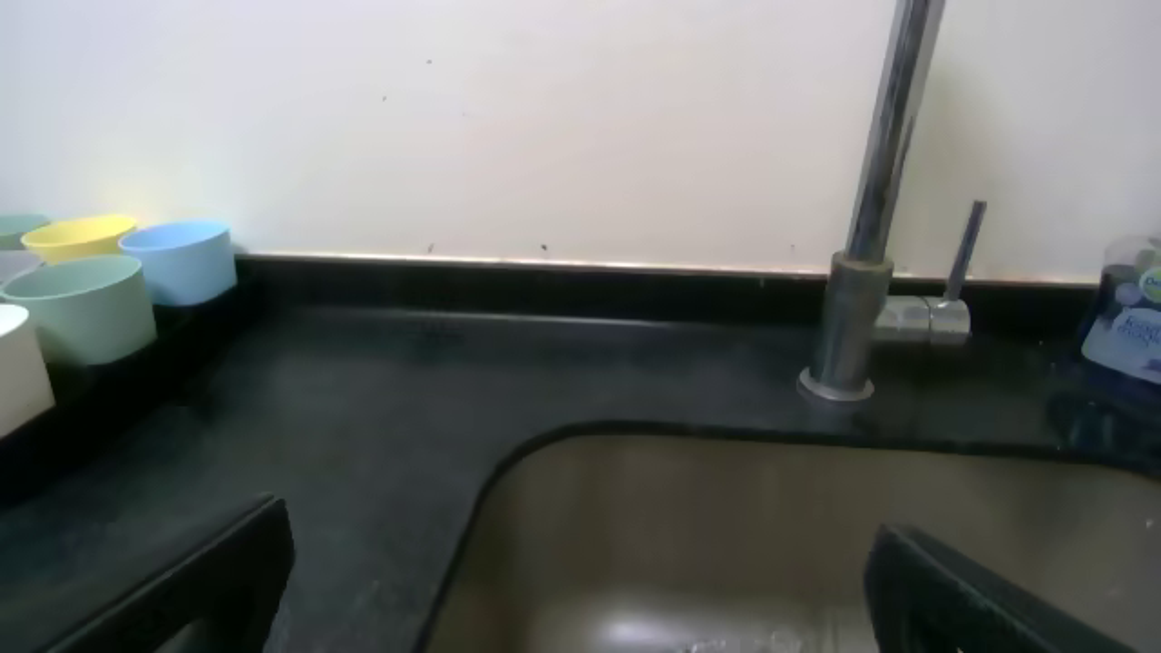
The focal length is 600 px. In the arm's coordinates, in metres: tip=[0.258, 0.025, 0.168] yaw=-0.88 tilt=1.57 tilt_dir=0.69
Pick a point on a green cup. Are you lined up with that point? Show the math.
Green cup: at (82, 296)
Where the gripper would land, going straight down: below the picture
Gap right in the picture ≈ -0.323 m
Gap up in the picture ≈ 0.266 m
Picture right, in the arm's axes = (cos(yaw), sin(yaw)) = (cos(-0.88), sin(-0.88)) = (0.637, -0.771)
Picture up, in the arm's axes = (-sin(yaw), cos(yaw)) = (0.771, 0.637)
Move = gap right · picture right + gap up · picture up = -0.323 · (0.637, -0.771) + 0.266 · (0.771, 0.637) = (-0.001, 0.418) m
Goal = tip + move = (0.258, 0.025) + (-0.001, 0.418) = (0.257, 0.443) m
Length of the move = √((-0.001)² + 0.418²) = 0.418 m
Lined up (within 0.02 m)? 0.418 ≥ 0.02, so no
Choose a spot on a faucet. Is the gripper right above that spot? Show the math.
Faucet: at (868, 316)
Where the gripper would land, going straight down: below the picture
Gap right in the picture ≈ 0.172 m
Gap up in the picture ≈ 0.265 m
Picture right, in the arm's axes = (cos(yaw), sin(yaw)) = (cos(-0.88), sin(-0.88)) = (0.637, -0.771)
Picture up, in the arm's axes = (-sin(yaw), cos(yaw)) = (0.771, 0.637)
Move = gap right · picture right + gap up · picture up = 0.172 · (0.637, -0.771) + 0.265 · (0.771, 0.637) = (0.314, 0.036) m
Goal = tip + move = (0.258, 0.025) + (0.314, 0.036) = (0.572, 0.061) m
Length of the move = √(0.314² + 0.036²) = 0.316 m
Lined up (within 0.02 m)? 0.316 ≥ 0.02, so no
